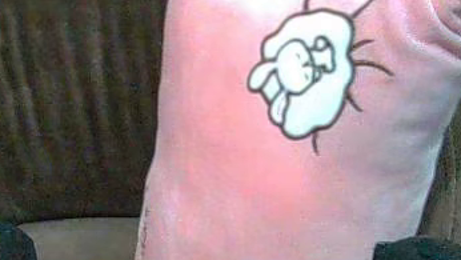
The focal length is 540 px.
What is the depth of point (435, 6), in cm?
33.8
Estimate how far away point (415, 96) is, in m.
0.358
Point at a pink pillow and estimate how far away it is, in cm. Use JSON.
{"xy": [315, 80], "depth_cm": 38.4}
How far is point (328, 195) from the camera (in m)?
0.398
